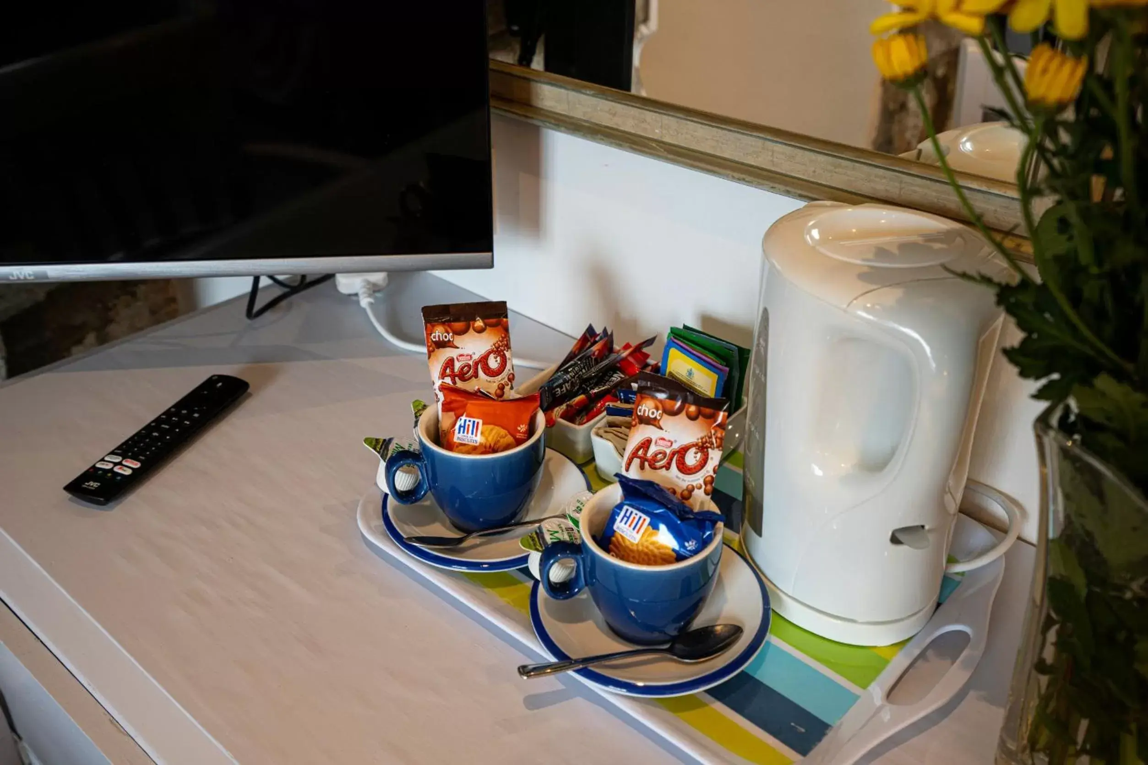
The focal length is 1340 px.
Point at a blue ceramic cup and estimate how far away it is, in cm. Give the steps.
Position in the image: (633, 583)
Edge pixels: (546, 548), (702, 606)
Apparent span = √((702 - 546)² + (606 - 548)²) = 166 px
Real span ≈ 9.2 cm
Depth = focal length × real span / apparent span = 1340 × 9.2 / 166 = 74.3 cm
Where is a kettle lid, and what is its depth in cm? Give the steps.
Position in the image: (869, 248)
Edge pixels: (761, 246), (991, 250)
Apparent span = √((991 - 761)² + (250 - 246)²) = 230 px
Real span ≈ 12.6 cm
Depth = focal length × real span / apparent span = 1340 × 12.6 / 230 = 73.4 cm
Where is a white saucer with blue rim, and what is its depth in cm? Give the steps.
Position in the image: (657, 671)
Edge pixels: (544, 648), (767, 623)
Apparent span = √((767 - 544)² + (648 - 623)²) = 224 px
Real span ≈ 12.9 cm
Depth = focal length × real span / apparent span = 1340 × 12.9 / 224 = 77.2 cm
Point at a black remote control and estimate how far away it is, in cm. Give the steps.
Position in the image: (156, 442)
Edge pixels: (76, 497), (243, 380)
Apparent span = √((243 - 76)² + (497 - 380)²) = 204 px
Real span ≈ 14.6 cm
Depth = focal length × real span / apparent span = 1340 × 14.6 / 204 = 95.9 cm
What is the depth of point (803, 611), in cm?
79.1
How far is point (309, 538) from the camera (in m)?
0.87
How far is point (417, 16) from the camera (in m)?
0.93
